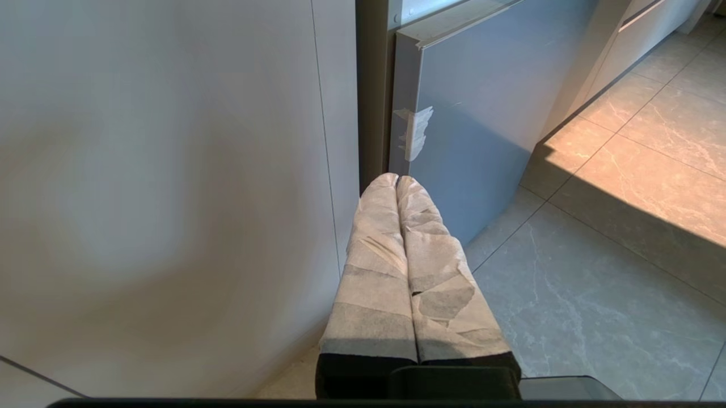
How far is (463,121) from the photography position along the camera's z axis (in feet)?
2.175

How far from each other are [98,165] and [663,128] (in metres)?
2.015

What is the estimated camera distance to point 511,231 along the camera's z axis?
4.098 feet

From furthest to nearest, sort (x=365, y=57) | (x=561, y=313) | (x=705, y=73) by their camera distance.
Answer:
1. (x=705, y=73)
2. (x=561, y=313)
3. (x=365, y=57)

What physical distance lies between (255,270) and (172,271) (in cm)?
14.9

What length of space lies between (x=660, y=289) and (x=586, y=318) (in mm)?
271

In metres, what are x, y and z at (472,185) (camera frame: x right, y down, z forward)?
(0.270, -0.052, 0.892)

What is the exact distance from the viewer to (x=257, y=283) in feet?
2.106

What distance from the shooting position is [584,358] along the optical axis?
3.195ft

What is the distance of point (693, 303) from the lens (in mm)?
1072

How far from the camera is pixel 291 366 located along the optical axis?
0.966 metres

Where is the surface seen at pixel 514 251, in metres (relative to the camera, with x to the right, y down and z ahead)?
(0.498, 0.143, 1.197)

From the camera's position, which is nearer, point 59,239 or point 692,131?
point 59,239

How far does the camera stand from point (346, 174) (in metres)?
0.653

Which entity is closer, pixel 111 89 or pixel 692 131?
pixel 111 89

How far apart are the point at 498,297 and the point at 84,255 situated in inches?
39.72

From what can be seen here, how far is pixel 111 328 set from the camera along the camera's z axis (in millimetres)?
465

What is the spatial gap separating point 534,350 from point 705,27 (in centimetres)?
243.8

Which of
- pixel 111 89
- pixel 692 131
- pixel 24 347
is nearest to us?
pixel 111 89

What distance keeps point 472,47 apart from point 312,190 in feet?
1.067

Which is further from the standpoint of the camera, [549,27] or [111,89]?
[549,27]

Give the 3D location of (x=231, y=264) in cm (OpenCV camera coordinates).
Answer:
(-19.4, 8.7, 56.4)

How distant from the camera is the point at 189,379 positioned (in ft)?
2.163
